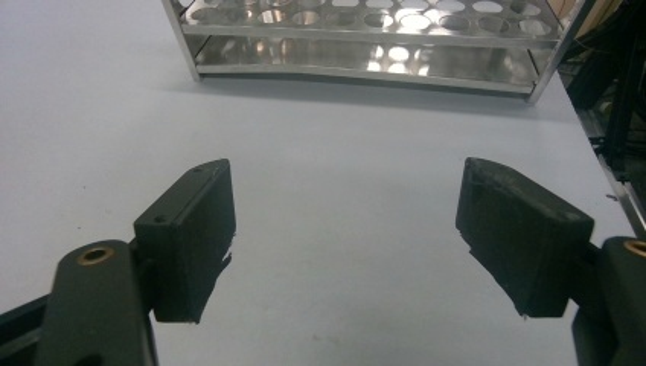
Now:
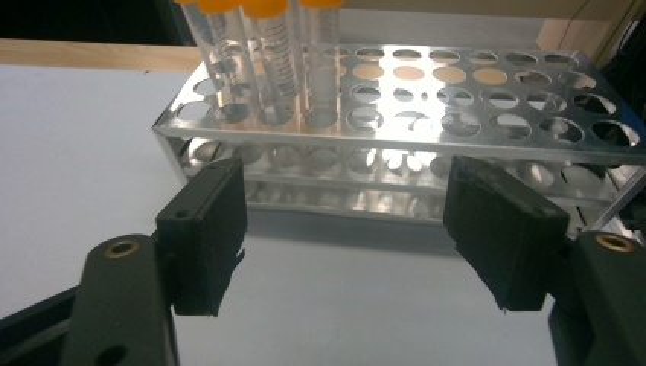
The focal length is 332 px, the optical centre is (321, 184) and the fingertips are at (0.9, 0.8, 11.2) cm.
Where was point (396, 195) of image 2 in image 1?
[409, 50]
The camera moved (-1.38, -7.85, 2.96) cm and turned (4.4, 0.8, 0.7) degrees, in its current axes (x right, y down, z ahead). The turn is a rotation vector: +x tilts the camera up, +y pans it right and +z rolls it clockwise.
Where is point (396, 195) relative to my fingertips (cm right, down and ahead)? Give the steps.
Same point in image 1: (409, 50)
Lens distortion: small
With the camera's turn undone = (409, 50) rotated by (-4.4, -0.8, -0.7) degrees = (400, 78)
Disparity in y = 78 − 195 = -117 px
Pixels from centre = 78 − 184 = -106 px
Depth = (focal length × move down − pixels from centre × move ahead) ÷ disparity = (332 × (-7.85) − (-106) × 2.96) ÷ (-117) = (-2606.2 − (-313.76)) ÷ (-117) = -2292.44 ÷ (-117) = 19.6 cm
Right of the camera = (x − centre x) × depth ÷ focal length = (396 − 321) × 19.6 ÷ 332 = 4.4 cm
Down from the camera = (y − centre y) × depth ÷ focal length = (195 − 184) × 19.6 ÷ 332 = 0.6 cm
Offset = (right, down, depth) − fingertips = (4.4, 0.6, 19.6) − (0.9, 0.8, 11.2) = (3.5, -0.2, 8.4) cm
Would closing now pinch that exact spot? no
